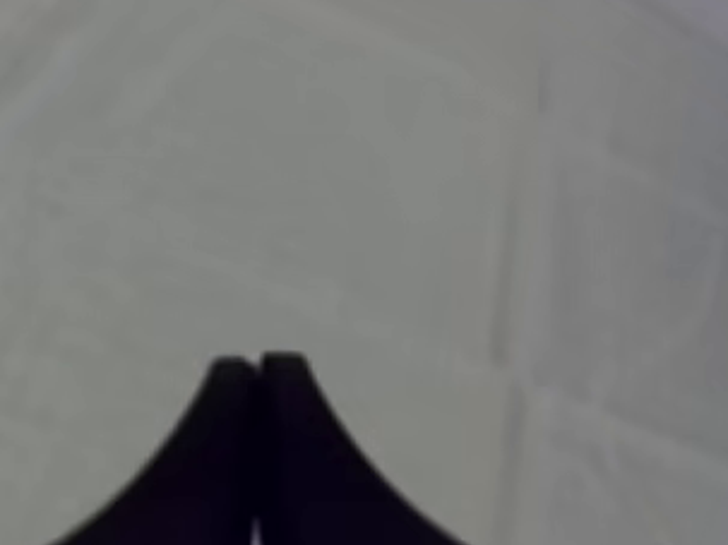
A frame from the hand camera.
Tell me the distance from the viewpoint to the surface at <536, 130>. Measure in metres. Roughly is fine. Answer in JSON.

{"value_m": 0.46}

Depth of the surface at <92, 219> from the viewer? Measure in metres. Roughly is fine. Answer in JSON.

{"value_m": 0.33}

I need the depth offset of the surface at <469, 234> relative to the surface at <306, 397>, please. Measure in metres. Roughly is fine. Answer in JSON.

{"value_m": 0.30}

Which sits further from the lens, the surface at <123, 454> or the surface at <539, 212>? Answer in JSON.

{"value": "surface at <539, 212>"}

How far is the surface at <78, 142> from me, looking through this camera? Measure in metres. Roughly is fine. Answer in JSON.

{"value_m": 0.36}

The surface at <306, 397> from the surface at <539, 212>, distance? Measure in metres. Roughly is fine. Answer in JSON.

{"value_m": 0.34}

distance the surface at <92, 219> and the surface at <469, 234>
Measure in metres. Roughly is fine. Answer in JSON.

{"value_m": 0.16}

